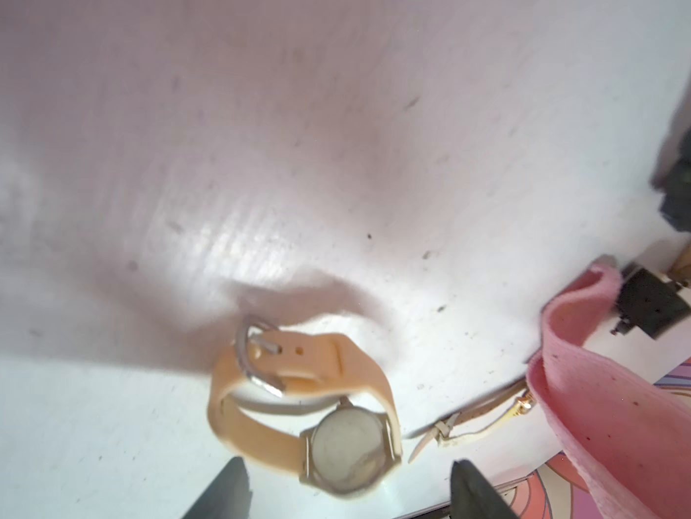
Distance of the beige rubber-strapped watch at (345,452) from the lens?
Roughly 118 mm from the viewpoint.
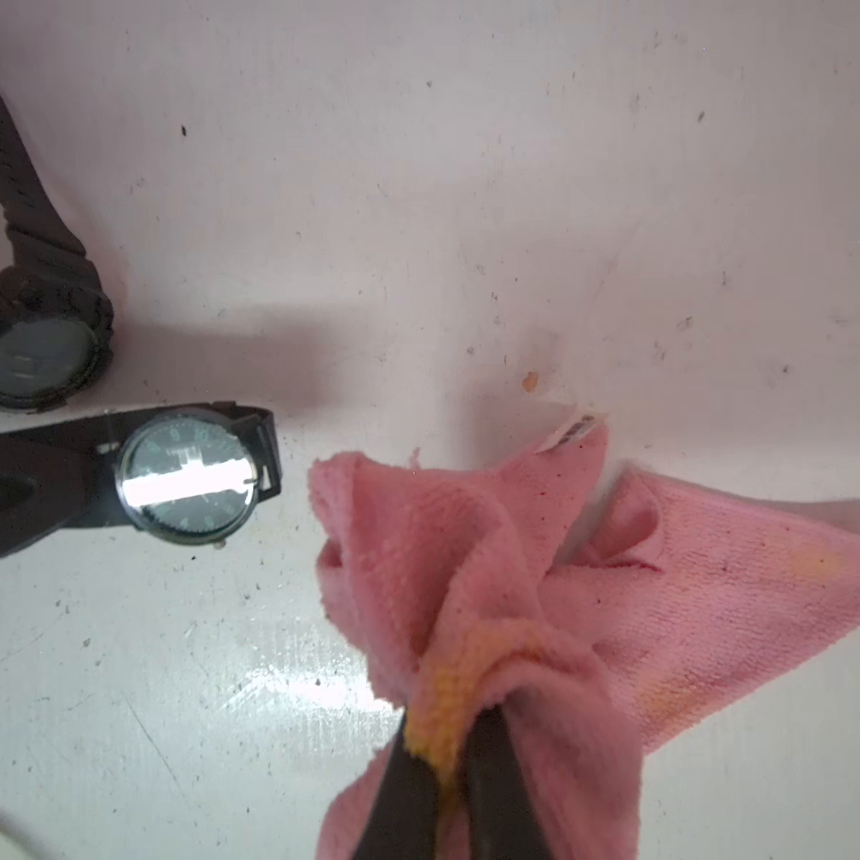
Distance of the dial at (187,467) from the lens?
Roughly 146 mm from the viewpoint.
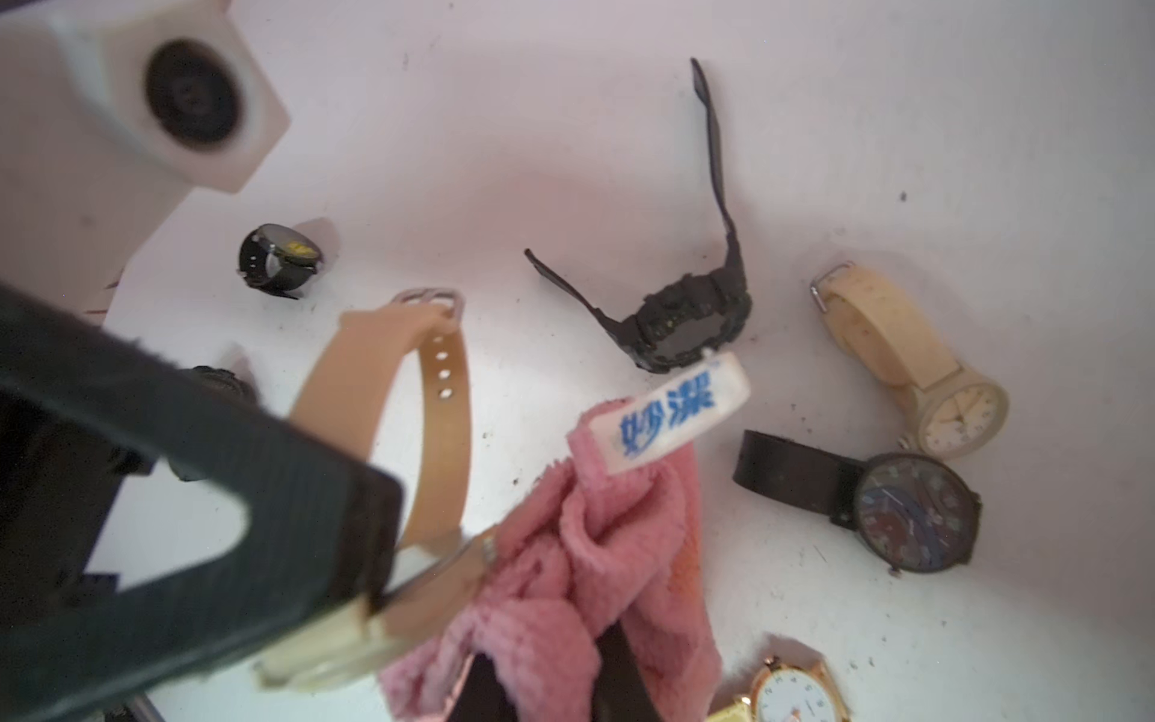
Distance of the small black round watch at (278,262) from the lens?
Roughly 291 mm from the viewpoint.
